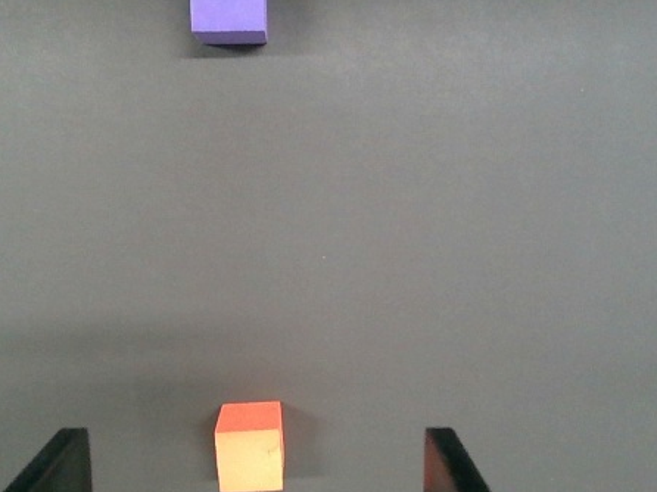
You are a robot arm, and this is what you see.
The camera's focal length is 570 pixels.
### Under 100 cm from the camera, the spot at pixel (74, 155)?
yes

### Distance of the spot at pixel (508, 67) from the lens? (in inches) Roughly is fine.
Looks like 22 in.

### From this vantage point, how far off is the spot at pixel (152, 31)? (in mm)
About 522 mm.

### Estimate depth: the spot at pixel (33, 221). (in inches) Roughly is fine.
Roughly 21 in from the viewpoint.

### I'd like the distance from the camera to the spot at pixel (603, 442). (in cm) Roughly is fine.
I'd say 62 cm.

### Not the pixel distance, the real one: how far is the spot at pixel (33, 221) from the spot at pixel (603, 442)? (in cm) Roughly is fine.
About 63 cm.

